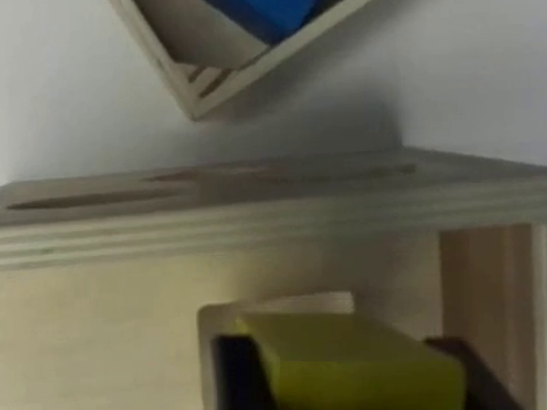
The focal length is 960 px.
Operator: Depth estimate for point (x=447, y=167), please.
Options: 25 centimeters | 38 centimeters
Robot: 25 centimeters
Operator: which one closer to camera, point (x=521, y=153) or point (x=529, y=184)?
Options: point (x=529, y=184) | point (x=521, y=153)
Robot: point (x=529, y=184)
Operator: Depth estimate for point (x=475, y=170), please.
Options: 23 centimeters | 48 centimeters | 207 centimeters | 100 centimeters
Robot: 23 centimeters
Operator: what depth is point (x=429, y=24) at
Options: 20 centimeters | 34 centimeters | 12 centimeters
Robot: 34 centimeters
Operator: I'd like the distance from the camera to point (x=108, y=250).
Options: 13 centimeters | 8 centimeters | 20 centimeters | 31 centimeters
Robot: 20 centimeters
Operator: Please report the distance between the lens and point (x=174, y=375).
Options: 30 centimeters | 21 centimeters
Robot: 21 centimeters
